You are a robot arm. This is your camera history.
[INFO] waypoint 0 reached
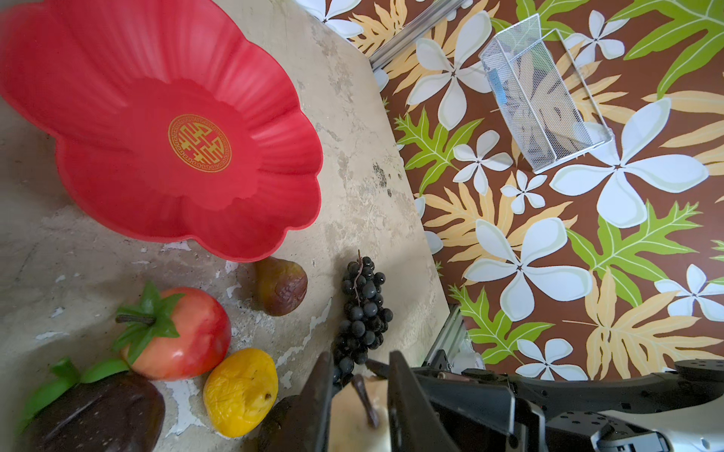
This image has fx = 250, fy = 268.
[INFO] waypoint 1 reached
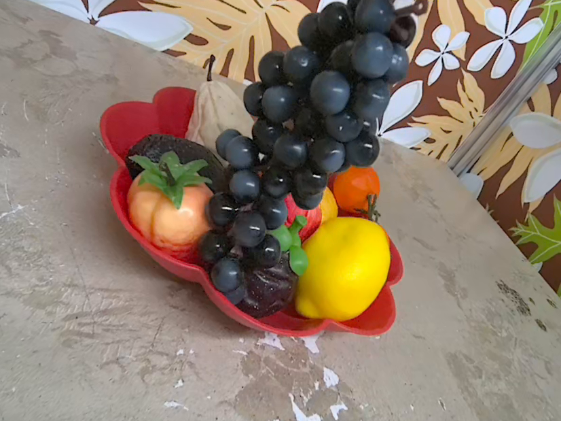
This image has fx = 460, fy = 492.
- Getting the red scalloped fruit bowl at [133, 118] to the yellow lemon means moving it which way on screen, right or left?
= right
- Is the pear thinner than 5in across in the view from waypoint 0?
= Yes.
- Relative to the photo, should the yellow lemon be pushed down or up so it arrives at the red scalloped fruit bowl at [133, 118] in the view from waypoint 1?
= up
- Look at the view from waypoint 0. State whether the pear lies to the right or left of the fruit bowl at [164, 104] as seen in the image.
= right
